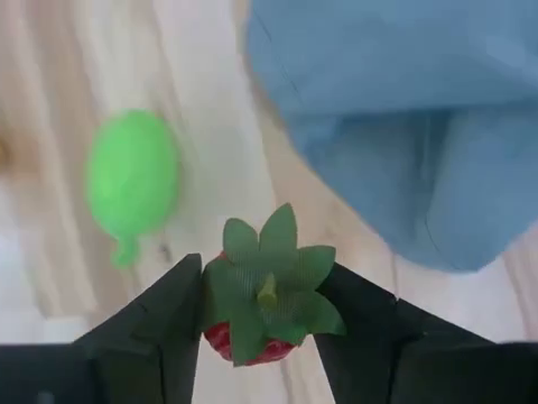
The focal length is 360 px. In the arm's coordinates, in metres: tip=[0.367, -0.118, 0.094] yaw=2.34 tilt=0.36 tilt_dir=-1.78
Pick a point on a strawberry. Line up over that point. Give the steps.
Strawberry: at (266, 306)
Spot straight below the gripper: (253, 266)
Gap right in the picture ≈ 0.006 m
Gap up in the picture ≈ -0.004 m
Picture right, in the arm's axes = (cos(yaw), sin(yaw)) = (cos(2.34), sin(2.34)) = (-0.696, 0.718)
Picture up, in the arm's axes = (-sin(yaw), cos(yaw)) = (-0.718, -0.696)
Move = gap right × picture right + gap up × picture up = 0.006 × (-0.696, 0.718) + (-0.004) × (-0.718, -0.696) = (-0.001, 0.007) m
Target = tip + move = (0.367, -0.118) + (-0.001, 0.007) = (0.366, -0.111) m
Distance to move = √((-0.001)² + 0.007²) = 0.007 m
Lined up already (within 0.02 m)? 0.007 < 0.02, so yes
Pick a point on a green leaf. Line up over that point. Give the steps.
Green leaf: at (241, 245)
Spot straight below the gripper: (253, 266)
Gap right in the picture ≈ -0.002 m
Gap up in the picture ≈ 0.008 m
Picture right, in the arm's axes = (cos(yaw), sin(yaw)) = (cos(2.34), sin(2.34)) = (-0.696, 0.718)
Picture up, in the arm's axes = (-sin(yaw), cos(yaw)) = (-0.718, -0.696)
Move = gap right × picture right + gap up × picture up = -0.002 × (-0.696, 0.718) + 0.008 × (-0.718, -0.696) = (-0.004, -0.007) m
Target = tip + move = (0.367, -0.118) + (-0.004, -0.007) = (0.363, -0.125) m
Distance to move = √((-0.004)² + (-0.007)²) = 0.008 m
Lined up already (within 0.02 m)? 0.008 < 0.02, so yes
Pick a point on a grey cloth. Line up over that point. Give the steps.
Grey cloth: at (420, 88)
Spot straight below the gripper: (253, 266)
Gap right in the picture ≈ 0.061 m
Gap up in the picture ≈ 0.063 m
Picture right, in the arm's axes = (cos(yaw), sin(yaw)) = (cos(2.34), sin(2.34)) = (-0.696, 0.718)
Picture up, in the arm's axes = (-sin(yaw), cos(yaw)) = (-0.718, -0.696)
Move = gap right × picture right + gap up × picture up = 0.061 × (-0.696, 0.718) + 0.063 × (-0.718, -0.696) = (-0.088, 0.000) m
Target = tip + move = (0.367, -0.118) + (-0.088, 0.000) = (0.279, -0.118) m
Distance to move = √((-0.088)² + 0.000²) = 0.088 m
Lined up already (within 0.02 m)? 0.088 ≥ 0.02, so no
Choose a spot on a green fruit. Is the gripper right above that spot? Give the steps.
Green fruit: at (131, 175)
Spot straight below the gripper: (253, 266)
Gap right in the picture ≈ -0.068 m
Gap up in the picture ≈ 0.027 m
Picture right, in the arm's axes = (cos(yaw), sin(yaw)) = (cos(2.34), sin(2.34)) = (-0.696, 0.718)
Picture up, in the arm's axes = (-sin(yaw), cos(yaw)) = (-0.718, -0.696)
Move = gap right × picture right + gap up × picture up = -0.068 × (-0.696, 0.718) + 0.027 × (-0.718, -0.696) = (0.028, -0.068) m
Target = tip + move = (0.367, -0.118) + (0.028, -0.068) = (0.395, -0.186) m
Distance to move = √(0.028² + (-0.068)²) = 0.074 m
Lined up (within 0.02 m)? 0.074 ≥ 0.02, so no
